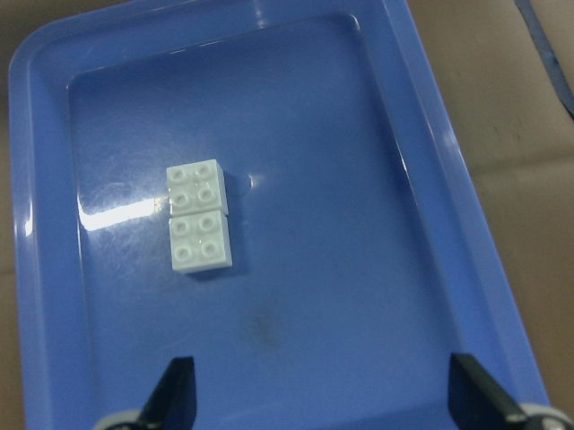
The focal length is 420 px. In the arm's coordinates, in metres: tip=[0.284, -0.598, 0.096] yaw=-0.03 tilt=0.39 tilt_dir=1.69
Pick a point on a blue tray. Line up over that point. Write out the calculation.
Blue tray: at (365, 275)
Where the gripper would land: (320, 355)
Offset right in the picture ≈ 0.029 m
Offset up in the picture ≈ 0.045 m
Picture right, in the arm's axes = (cos(yaw), sin(yaw)) = (cos(-0.03), sin(-0.03)) = (1.000, -0.030)
Picture up, in the arm's axes = (-sin(yaw), cos(yaw)) = (0.030, 1.000)
Move = offset right × picture right + offset up × picture up = 0.029 × (1.000, -0.030) + 0.045 × (0.030, 1.000) = (0.030, 0.044) m
New position = tip + move = (0.284, -0.598) + (0.030, 0.044) = (0.314, -0.554) m
Length of the move = √(0.030² + 0.044²) = 0.053 m
Already lined up (within 0.02 m)? 0.053 ≥ 0.02, so no
